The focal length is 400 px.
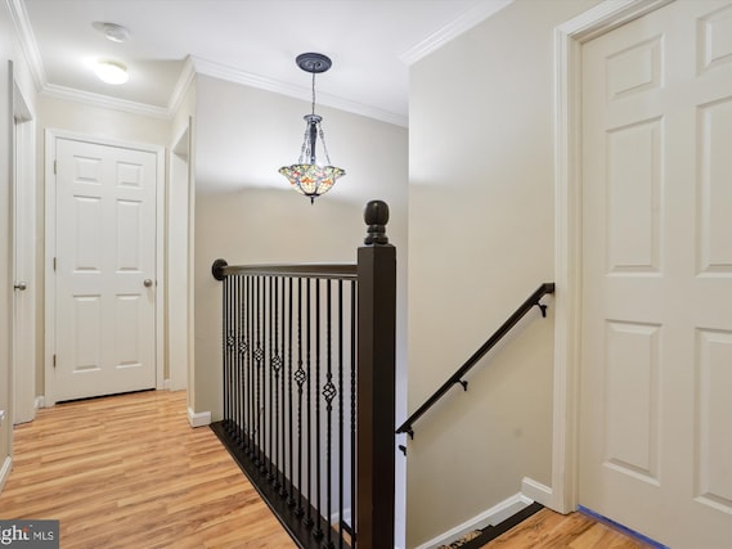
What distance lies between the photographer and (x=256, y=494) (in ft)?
6.24

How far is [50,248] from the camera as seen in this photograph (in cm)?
318

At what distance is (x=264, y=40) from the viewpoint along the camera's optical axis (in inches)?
98.4

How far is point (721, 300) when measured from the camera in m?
1.33

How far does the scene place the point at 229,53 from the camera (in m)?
2.64

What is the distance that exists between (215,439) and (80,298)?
69.2 inches

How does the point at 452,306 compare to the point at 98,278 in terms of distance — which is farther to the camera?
the point at 98,278

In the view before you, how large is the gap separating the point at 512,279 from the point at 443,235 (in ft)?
1.88

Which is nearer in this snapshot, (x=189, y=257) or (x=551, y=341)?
(x=551, y=341)

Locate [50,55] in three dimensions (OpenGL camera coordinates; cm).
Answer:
(-208, 145, -273)

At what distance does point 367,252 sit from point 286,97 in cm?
245

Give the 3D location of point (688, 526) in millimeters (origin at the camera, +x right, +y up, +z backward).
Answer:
(1166, -909, -1392)

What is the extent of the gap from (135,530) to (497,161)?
91.2 inches

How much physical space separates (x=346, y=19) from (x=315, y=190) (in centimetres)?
102

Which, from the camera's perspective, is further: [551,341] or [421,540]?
[421,540]

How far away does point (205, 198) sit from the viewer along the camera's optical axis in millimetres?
2776

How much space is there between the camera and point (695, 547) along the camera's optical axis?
4.51 feet

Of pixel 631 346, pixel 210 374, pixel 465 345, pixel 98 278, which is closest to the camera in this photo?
pixel 631 346

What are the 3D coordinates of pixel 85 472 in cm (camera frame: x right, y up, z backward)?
(-145, -103, -213)

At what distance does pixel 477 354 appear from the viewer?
202cm

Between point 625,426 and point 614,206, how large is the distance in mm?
898

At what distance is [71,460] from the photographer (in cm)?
227

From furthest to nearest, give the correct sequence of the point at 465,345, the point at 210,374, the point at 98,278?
the point at 98,278, the point at 210,374, the point at 465,345
